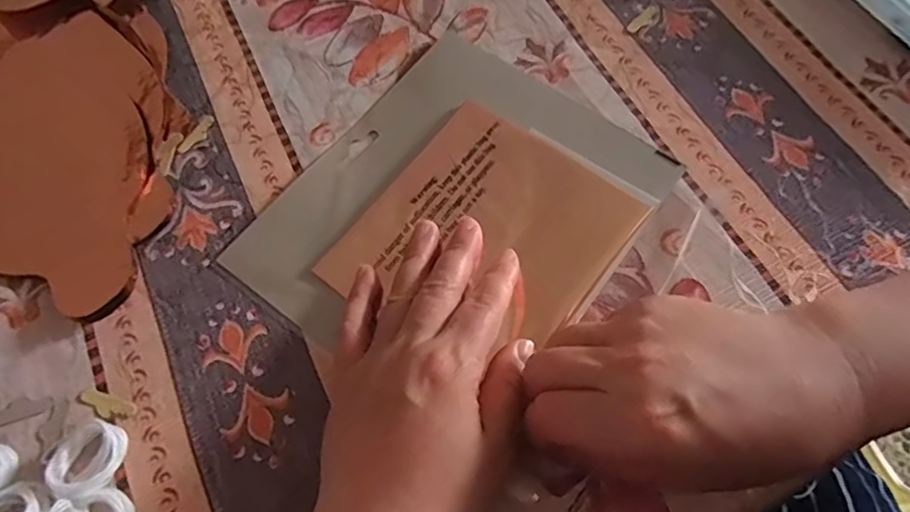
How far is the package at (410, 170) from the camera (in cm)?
31.0
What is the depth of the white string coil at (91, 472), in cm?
25.4
